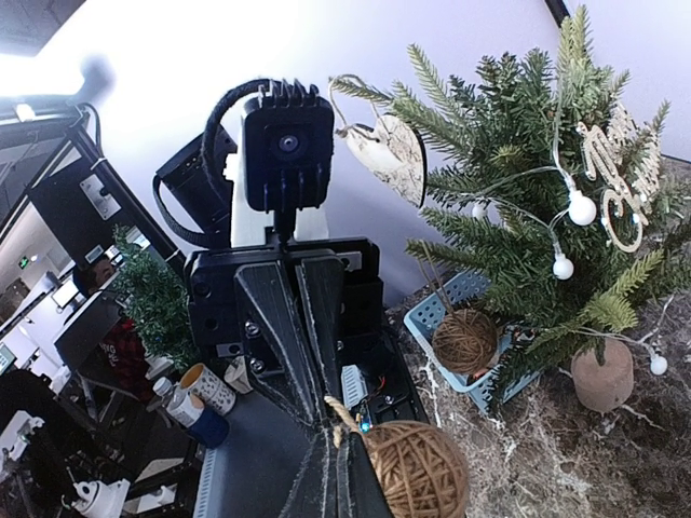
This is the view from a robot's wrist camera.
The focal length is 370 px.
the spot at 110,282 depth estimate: 76 centimeters.
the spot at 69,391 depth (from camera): 281 centimeters.
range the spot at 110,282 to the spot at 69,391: 317 centimeters.
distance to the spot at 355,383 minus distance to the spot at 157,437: -180 centimeters.
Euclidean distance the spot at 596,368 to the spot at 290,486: 49 centimeters.
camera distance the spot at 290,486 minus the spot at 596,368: 19 centimeters.
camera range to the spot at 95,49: 55 centimeters.
